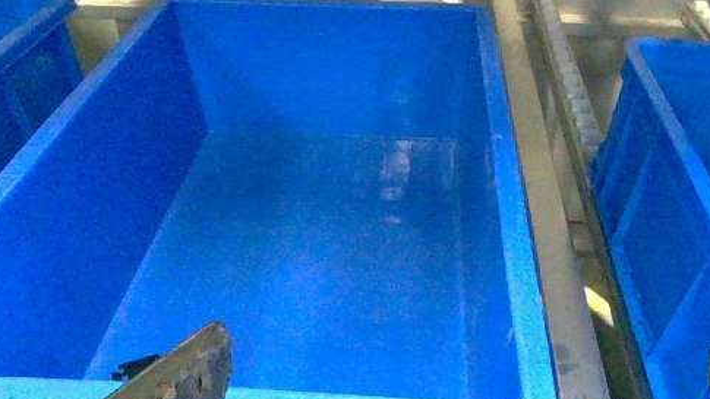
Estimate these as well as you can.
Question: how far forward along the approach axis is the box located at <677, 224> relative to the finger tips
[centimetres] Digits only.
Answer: 30.8

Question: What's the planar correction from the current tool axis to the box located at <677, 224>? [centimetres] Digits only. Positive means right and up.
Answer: [19.5, -15.8]

